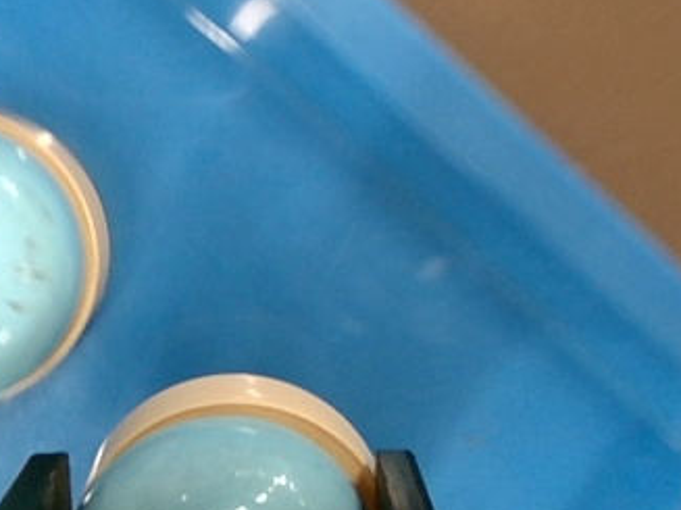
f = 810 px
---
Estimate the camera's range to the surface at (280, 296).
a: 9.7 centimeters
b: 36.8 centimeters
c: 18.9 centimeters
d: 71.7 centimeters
c
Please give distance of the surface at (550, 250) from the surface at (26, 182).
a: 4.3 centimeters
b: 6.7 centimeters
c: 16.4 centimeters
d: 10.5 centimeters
d
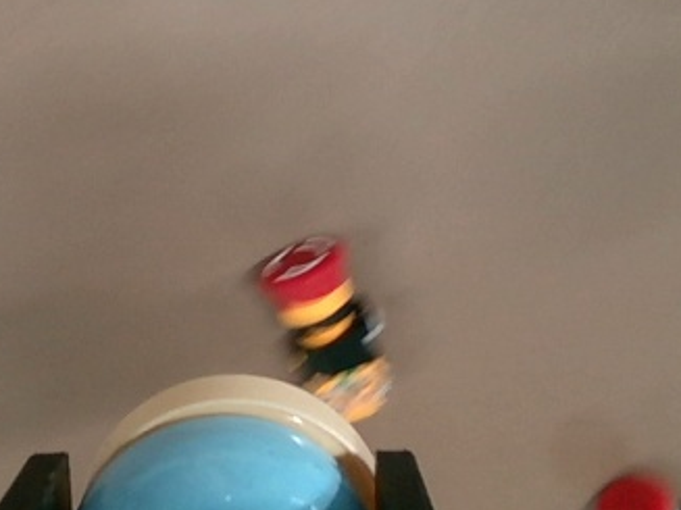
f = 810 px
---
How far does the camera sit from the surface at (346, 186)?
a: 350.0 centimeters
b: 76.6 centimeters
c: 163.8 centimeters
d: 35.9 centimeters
d
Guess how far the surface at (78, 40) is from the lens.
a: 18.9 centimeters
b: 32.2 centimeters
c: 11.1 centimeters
b
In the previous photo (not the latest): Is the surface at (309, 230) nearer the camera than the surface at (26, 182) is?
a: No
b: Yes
a
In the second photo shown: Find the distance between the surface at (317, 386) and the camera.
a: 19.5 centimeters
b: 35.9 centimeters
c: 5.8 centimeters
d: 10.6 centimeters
b
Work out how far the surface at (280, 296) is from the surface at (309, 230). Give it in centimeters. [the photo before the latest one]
1.7 centimeters
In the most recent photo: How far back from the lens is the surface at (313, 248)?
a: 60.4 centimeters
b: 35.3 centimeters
b
